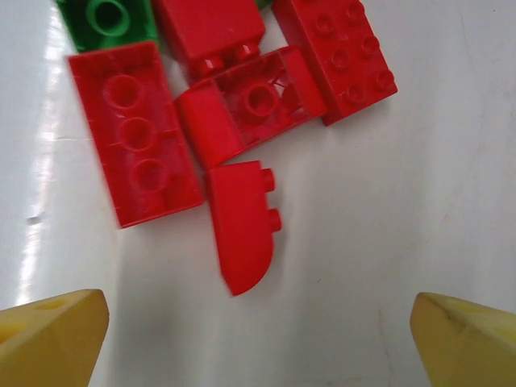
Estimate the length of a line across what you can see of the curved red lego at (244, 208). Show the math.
Actual size ≈ 4.5 cm
Edge pixels: (237, 164), (256, 284)
Apparent size = sqrt((256 - 237)^2 + (284 - 164)^2) = 121 px
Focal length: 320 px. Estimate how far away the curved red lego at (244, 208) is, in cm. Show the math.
Depth = focal length * actual size / apparent size = 320 * 4.5 / 121 = 11.9 cm
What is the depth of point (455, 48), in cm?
17.4
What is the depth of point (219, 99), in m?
0.12
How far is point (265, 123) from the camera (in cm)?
13.0
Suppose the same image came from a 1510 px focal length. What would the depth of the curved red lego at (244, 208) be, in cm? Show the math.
Depth = focal length * actual size / apparent size = 1510 * 4.5 / 121 = 56.2 cm
